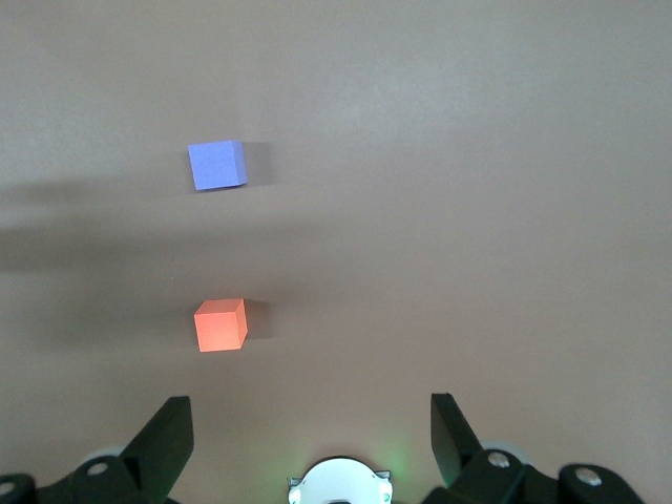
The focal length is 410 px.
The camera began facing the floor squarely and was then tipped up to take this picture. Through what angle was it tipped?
14 deg

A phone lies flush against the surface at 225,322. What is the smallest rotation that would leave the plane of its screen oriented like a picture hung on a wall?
84 deg

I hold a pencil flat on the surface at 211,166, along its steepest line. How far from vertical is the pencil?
89 deg

